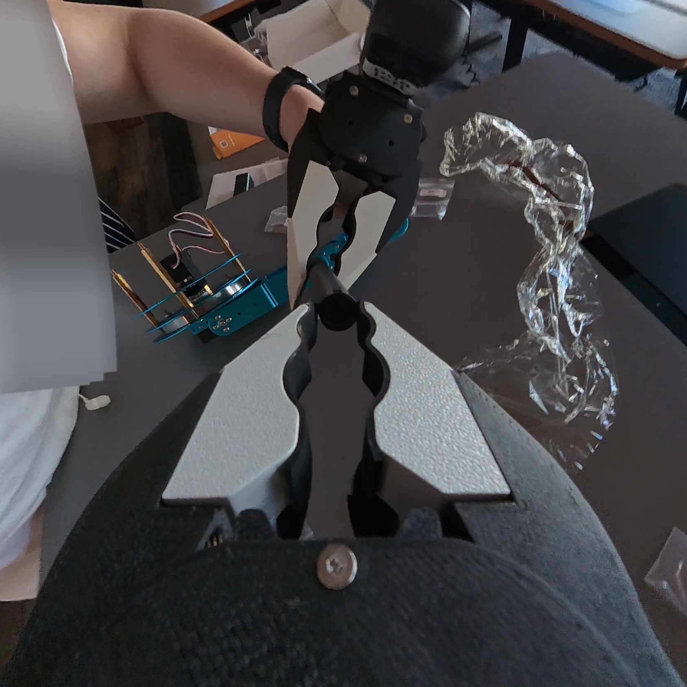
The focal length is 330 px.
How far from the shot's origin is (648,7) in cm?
99.7

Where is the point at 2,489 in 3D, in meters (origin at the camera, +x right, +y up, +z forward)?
(-0.290, -0.124, 0.285)

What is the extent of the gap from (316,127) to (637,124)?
14.98 inches

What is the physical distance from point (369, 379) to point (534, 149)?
1.320 ft

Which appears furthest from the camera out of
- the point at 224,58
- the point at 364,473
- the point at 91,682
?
the point at 224,58

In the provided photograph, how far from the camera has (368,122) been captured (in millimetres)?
220

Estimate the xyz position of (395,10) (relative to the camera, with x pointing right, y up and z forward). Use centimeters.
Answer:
(2.3, 14.6, 14.1)

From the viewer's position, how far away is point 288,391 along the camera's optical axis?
9.4 cm

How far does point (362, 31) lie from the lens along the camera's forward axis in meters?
1.049

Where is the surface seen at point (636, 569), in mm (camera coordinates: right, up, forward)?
(187, -144, 216)

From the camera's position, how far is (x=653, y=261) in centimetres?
29.4

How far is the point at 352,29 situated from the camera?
43.09 inches

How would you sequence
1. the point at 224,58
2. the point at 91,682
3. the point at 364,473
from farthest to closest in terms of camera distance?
1. the point at 224,58
2. the point at 364,473
3. the point at 91,682

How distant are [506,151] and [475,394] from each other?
0.384m

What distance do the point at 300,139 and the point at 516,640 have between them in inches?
10.08

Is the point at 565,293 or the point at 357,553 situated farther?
the point at 565,293

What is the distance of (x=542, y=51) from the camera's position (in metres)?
2.019

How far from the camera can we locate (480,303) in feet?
1.035

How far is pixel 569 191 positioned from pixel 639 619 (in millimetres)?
384

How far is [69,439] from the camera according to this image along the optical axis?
14.14 inches

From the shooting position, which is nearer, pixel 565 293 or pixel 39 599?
pixel 39 599

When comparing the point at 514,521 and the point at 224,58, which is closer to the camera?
the point at 514,521

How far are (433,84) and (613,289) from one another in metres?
2.469
